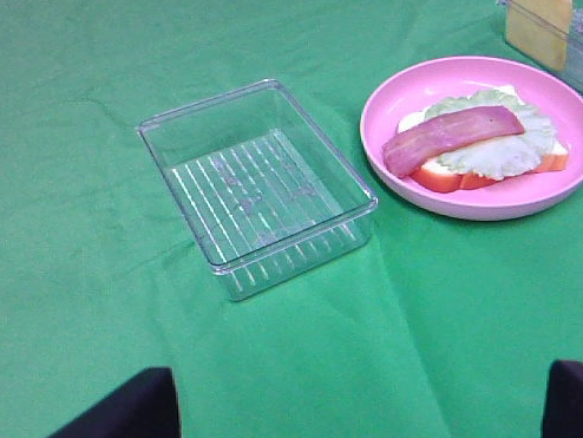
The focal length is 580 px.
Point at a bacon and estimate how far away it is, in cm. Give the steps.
Location: (446, 132)
Opposite edges: (383, 159), (513, 112)
Span in pixels = √((513 − 383)² + (159 − 112)²) = 138 px
True span ≈ 12.4 cm
Distance from the camera = focal length × true span ÷ span in pixels = 580 × 12.4 ÷ 138 = 52.1 cm
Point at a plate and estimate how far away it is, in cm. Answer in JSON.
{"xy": [420, 85], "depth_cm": 58.2}
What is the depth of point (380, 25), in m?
0.70
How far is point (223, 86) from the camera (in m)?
0.62
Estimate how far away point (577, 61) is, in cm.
59.2
